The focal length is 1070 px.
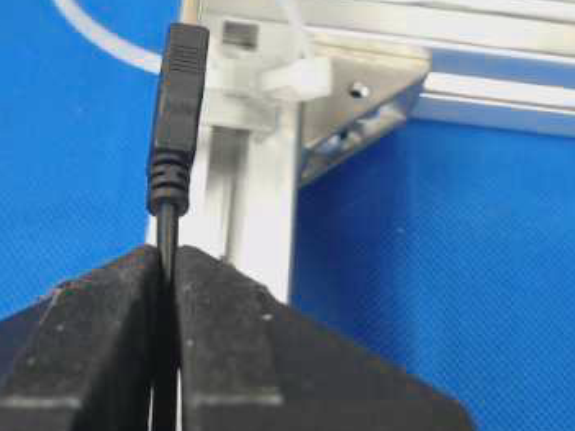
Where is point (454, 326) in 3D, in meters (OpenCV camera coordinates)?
(0.035, 0.024, 0.231)

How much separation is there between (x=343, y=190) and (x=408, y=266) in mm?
23

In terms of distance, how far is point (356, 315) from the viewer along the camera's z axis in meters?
0.229

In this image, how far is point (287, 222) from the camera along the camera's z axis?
8.33 inches

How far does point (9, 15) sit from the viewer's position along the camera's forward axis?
0.260 meters

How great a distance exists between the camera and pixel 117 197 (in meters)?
0.238

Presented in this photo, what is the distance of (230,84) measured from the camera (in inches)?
8.52

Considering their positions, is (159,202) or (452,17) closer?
(159,202)

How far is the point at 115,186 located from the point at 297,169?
1.81 inches

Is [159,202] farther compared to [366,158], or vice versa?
[366,158]

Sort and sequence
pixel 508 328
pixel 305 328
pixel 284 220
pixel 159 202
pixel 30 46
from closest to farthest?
pixel 305 328
pixel 159 202
pixel 284 220
pixel 508 328
pixel 30 46

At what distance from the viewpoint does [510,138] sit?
0.844 ft

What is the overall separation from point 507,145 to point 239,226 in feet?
0.254

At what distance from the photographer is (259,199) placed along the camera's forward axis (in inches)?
8.41

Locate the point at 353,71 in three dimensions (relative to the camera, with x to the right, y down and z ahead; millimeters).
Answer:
(14, -31, 234)

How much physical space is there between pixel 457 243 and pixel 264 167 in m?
0.052

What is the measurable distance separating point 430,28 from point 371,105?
0.073 ft

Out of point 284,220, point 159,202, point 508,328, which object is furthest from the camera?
point 508,328

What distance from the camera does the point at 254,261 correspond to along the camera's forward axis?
20.8 cm

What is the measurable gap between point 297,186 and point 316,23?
0.040 metres

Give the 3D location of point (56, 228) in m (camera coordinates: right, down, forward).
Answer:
(-0.051, 0.003, 0.232)

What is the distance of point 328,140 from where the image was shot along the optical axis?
0.228 m
